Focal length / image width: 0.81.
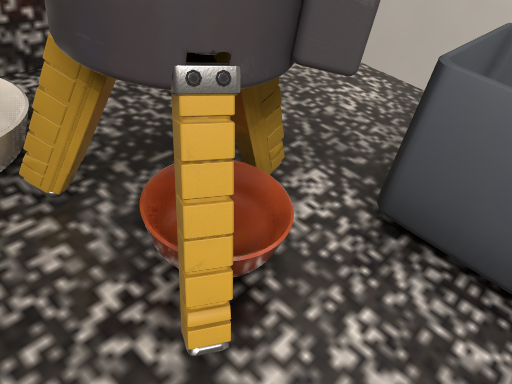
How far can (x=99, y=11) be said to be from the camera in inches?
4.36

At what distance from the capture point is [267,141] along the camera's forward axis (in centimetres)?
22.9

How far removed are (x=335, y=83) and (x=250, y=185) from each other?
208mm

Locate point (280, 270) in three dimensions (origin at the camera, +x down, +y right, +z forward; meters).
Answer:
(0.039, 0.012, 0.206)

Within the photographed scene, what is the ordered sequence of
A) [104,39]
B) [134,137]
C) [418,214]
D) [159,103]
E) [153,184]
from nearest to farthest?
1. [104,39]
2. [153,184]
3. [418,214]
4. [134,137]
5. [159,103]

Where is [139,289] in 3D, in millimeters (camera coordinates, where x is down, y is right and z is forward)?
(43, -52, 185)

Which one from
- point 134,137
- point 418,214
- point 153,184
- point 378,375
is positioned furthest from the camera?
point 134,137

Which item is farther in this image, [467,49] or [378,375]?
[467,49]

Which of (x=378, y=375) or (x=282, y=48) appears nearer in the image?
(x=282, y=48)

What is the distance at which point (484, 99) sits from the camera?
6.91 inches

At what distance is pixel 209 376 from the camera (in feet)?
0.526

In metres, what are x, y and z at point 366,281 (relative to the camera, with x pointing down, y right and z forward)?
(0.045, 0.055, 0.209)

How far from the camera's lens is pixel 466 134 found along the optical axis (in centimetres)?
18.6

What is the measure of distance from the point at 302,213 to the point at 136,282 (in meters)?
0.100

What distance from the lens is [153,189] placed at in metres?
0.196

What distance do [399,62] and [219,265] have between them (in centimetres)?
70.5

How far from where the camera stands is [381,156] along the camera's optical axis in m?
0.301

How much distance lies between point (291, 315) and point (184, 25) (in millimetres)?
130

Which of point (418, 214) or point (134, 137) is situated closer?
point (418, 214)

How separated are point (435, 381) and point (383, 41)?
0.689 meters

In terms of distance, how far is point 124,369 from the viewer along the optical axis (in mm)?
158

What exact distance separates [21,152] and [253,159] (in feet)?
0.448

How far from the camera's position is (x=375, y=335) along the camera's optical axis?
0.608ft
